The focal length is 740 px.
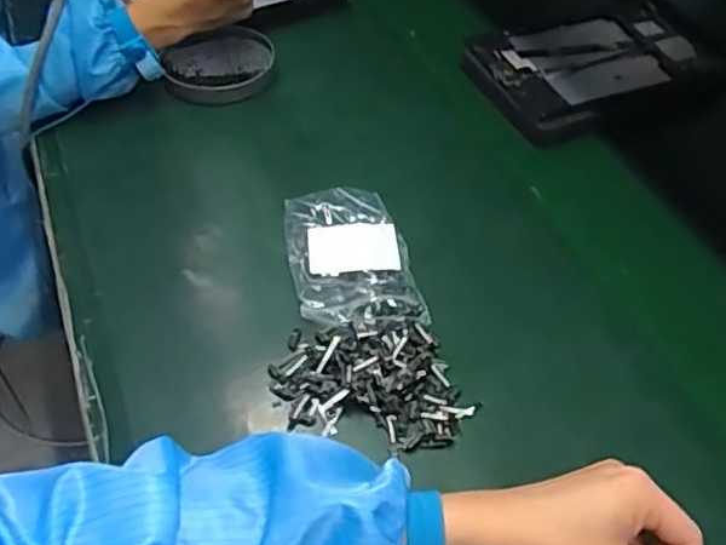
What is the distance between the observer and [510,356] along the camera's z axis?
543 mm

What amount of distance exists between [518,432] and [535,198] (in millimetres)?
251

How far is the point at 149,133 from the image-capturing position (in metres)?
0.707

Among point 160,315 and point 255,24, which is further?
point 255,24

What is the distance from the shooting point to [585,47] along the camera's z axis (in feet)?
2.565

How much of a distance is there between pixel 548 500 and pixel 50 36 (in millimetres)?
553

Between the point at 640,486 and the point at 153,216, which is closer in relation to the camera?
the point at 640,486

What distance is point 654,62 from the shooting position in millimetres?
767

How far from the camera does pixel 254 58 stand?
76.7 centimetres

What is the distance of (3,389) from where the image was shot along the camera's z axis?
1.321 m

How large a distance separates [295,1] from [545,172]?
1.168ft

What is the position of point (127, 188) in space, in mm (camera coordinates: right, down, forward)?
(-214, -77, 684)

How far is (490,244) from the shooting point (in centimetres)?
63.3

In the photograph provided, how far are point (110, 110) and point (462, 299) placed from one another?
1.259 ft

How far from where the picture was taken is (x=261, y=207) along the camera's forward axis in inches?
27.23

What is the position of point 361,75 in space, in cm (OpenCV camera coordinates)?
(-0.2, -20.7, 77.6)

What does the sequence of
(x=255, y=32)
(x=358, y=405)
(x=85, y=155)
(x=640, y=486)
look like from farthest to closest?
(x=255, y=32) > (x=85, y=155) > (x=358, y=405) > (x=640, y=486)

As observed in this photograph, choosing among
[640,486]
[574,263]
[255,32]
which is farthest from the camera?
[255,32]

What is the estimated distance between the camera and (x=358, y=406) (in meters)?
0.505

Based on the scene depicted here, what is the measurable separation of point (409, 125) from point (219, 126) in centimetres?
18.5

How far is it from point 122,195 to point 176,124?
0.287ft

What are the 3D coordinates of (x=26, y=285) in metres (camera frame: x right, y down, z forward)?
(-0.424, 0.015, 0.959)

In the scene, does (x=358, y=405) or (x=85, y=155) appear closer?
(x=358, y=405)
